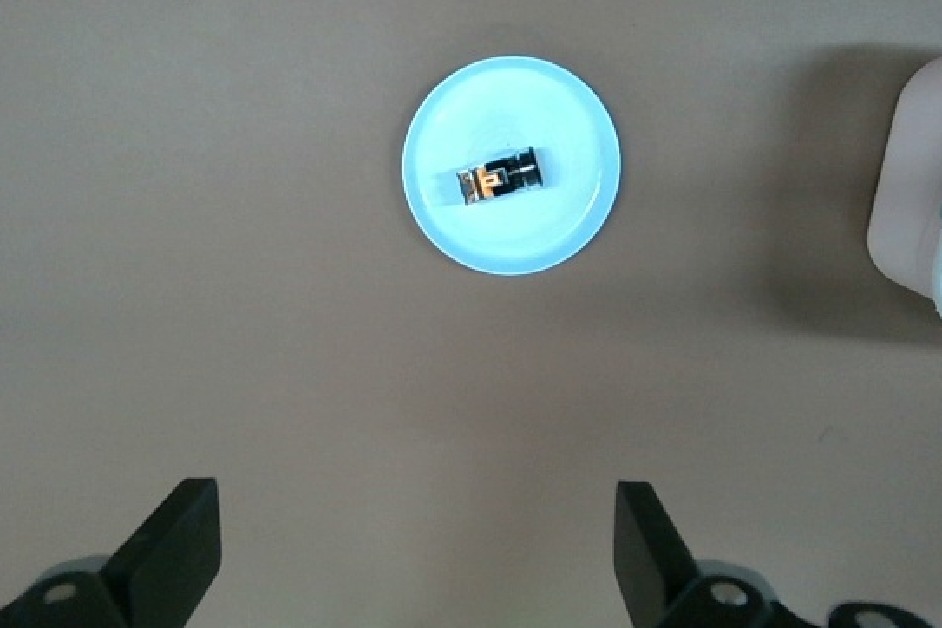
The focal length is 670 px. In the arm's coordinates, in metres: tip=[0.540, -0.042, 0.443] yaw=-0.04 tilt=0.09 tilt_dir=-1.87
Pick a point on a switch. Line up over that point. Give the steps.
Switch: pixel (502, 179)
Where the gripper would land: (459, 249)
Gap right in the image ~ 0.038 m
Gap up in the image ~ 0.063 m
Image right, in the arm's axes = (cos(yaw), sin(yaw)) = (cos(-0.04), sin(-0.04)) = (0.999, -0.040)
Image up, in the arm's axes = (-sin(yaw), cos(yaw)) = (0.040, 0.999)
Move = gap right * image right + gap up * image up = 0.038 * (0.999, -0.040) + 0.063 * (0.040, 0.999) = (0.040, 0.061) m
New position = tip + move = (0.540, -0.042) + (0.040, 0.061) = (0.580, 0.019) m
Length of the move = sqrt(0.040**2 + 0.061**2) = 0.073 m
Already lined up (within 0.02 m)? 0.073 >= 0.02, so no
